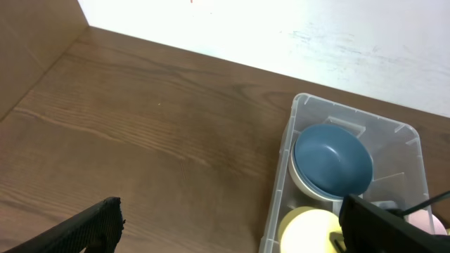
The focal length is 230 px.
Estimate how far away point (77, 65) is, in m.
0.647
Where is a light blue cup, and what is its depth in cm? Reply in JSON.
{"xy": [332, 159], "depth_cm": 52.6}
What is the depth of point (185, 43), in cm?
70.5
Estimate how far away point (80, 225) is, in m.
0.074
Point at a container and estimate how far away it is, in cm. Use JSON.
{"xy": [389, 139], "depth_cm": 50.3}
